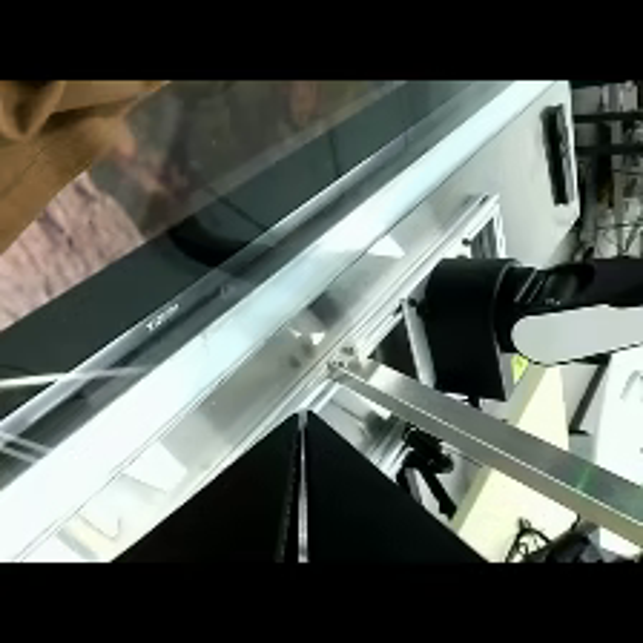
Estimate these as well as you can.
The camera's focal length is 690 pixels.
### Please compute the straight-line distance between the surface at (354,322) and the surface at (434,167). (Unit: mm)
212

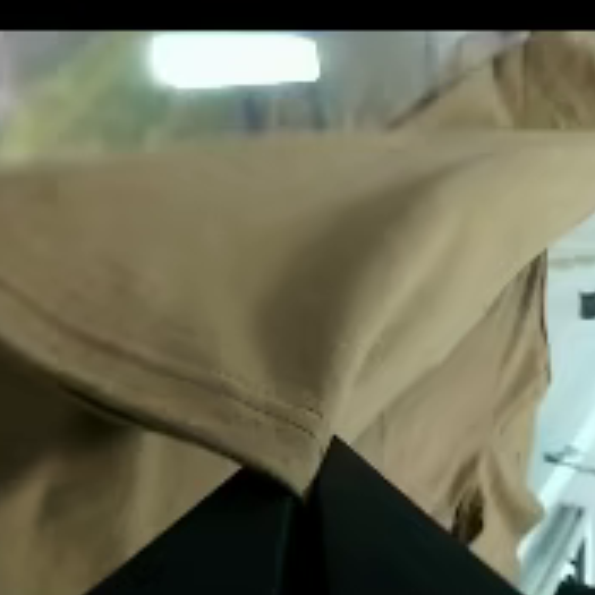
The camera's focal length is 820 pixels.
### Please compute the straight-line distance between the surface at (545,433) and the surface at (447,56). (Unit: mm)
462

